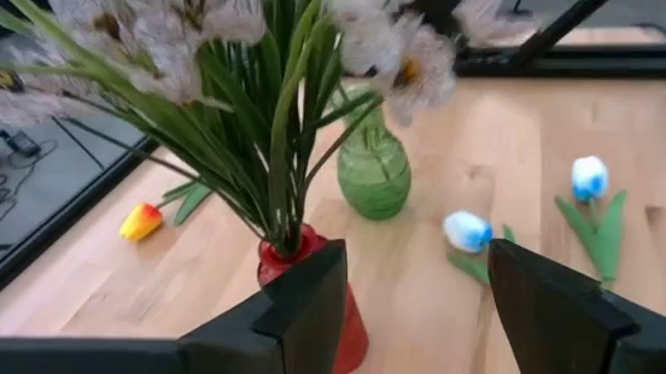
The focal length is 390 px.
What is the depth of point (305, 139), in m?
0.17
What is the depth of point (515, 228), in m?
0.38
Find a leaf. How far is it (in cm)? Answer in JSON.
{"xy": [187, 206], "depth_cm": 47.2}
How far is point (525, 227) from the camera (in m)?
0.38
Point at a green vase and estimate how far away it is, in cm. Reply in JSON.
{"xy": [374, 168], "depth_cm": 37.1}
